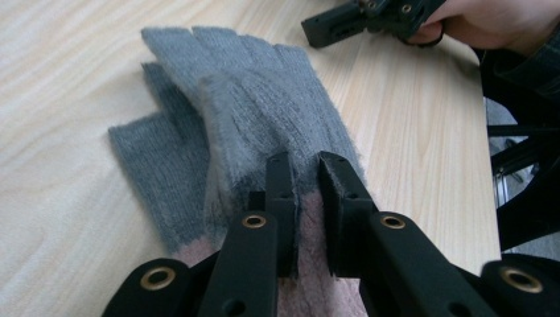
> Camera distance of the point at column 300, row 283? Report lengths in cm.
8.8 centimetres
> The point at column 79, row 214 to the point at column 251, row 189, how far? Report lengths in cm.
7.4 centimetres
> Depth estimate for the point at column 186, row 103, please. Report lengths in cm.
14.3 centimetres
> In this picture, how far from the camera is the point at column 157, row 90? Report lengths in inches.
5.7 inches
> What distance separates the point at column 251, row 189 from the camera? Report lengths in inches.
3.9 inches
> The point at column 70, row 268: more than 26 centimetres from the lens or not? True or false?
false
